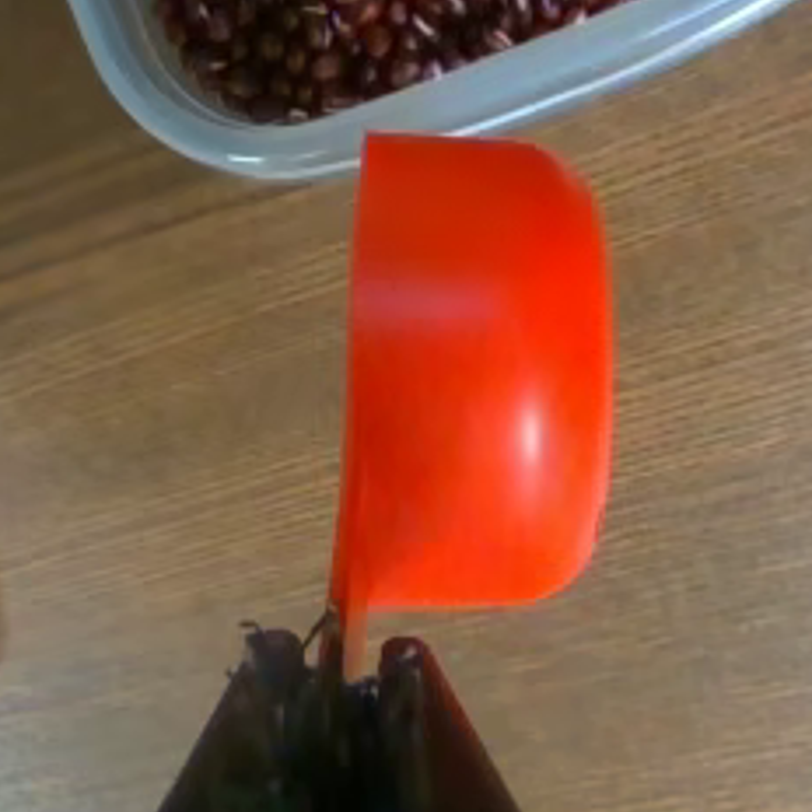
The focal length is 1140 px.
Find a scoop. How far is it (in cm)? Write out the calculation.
Pixel: (481, 379)
Edge pixels: (347, 390), (609, 407)
Span in the image = √((609 − 347)² + (407 − 390)²) = 263 px
Physical span ≈ 2.4 cm
Depth = focal length × physical span / span in the image = 1140 × 2.4 / 263 = 10.4 cm
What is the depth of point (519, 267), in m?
0.101
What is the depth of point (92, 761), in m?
0.321
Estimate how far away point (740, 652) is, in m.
0.269
